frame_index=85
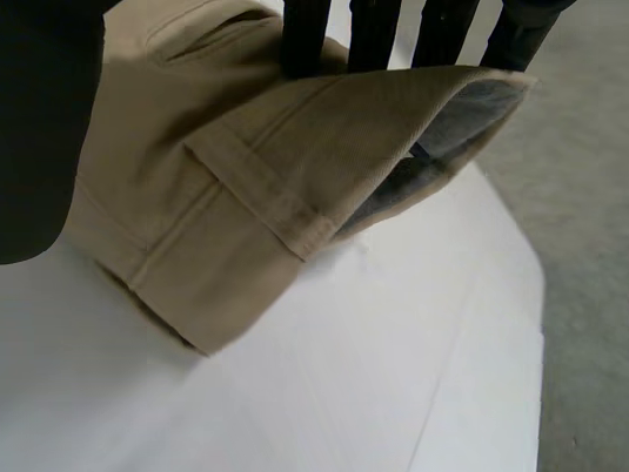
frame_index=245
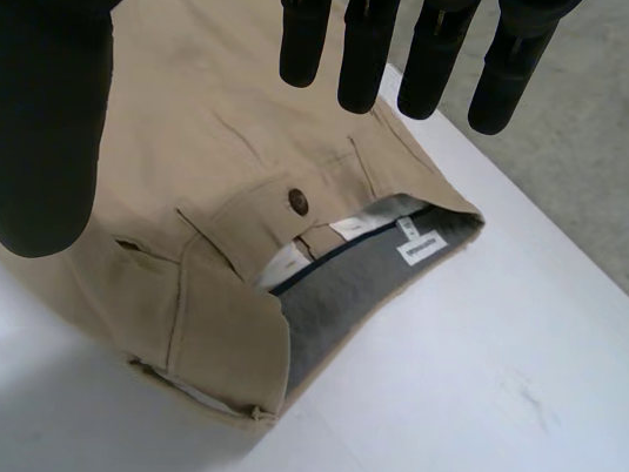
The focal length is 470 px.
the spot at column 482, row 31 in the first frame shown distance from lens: 608 mm
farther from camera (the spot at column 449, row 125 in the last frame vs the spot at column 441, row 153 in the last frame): the spot at column 449, row 125 in the last frame
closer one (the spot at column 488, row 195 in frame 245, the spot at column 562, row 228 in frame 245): the spot at column 488, row 195 in frame 245
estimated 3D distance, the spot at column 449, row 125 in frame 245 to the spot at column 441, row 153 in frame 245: 106 mm
